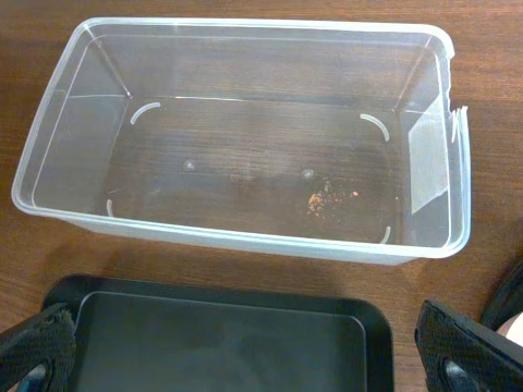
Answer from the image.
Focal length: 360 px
### Does the robot need to move its hand up or down, as its camera sees things, to point at the black tray at pixel (171, 338)? Use a full sentence.
To line up on the black tray at pixel (171, 338), the camera view shows the gripper should go down.

### Does the TCP fall short of the black tray at pixel (171, 338) after 6 cm along its heading?
yes

### is the black tray at pixel (171, 338) left of the jaws
yes

